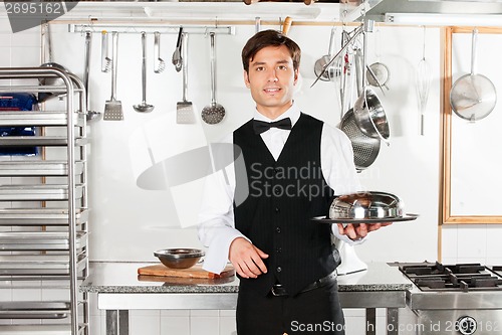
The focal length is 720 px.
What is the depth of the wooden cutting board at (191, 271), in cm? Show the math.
Opposite edges: (137, 270), (234, 272)
True size ≈ 37.8 cm
Size in the image = √((234 − 137)² + (272 − 270)²) = 97 px
Depth = focal length × true size ÷ size in the image = 720 × 37.8 ÷ 97 = 280.6 cm
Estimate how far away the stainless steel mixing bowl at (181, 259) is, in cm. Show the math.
Opposite edges: (154, 255), (203, 255)
True size ≈ 19.5 cm
Size in the image = 203 − 154 = 49 px
Depth = focal length × true size ÷ size in the image = 720 × 19.5 ÷ 49 = 286.5 cm
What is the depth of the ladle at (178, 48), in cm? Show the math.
Opposite edges: (179, 27), (178, 72)
True size ≈ 22.7 cm
Size in the image = √((179 − 178)² + (72 − 27)²) = 45 px
Depth = focal length × true size ÷ size in the image = 720 × 22.7 ÷ 45 = 363.2 cm
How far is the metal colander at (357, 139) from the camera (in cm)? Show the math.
Opposite edges: (349, 109), (372, 163)
True size ≈ 27.6 cm
Size in the image = √((372 − 349)² + (163 − 109)²) = 59 px
Depth = focal length × true size ÷ size in the image = 720 × 27.6 ÷ 59 = 336.8 cm
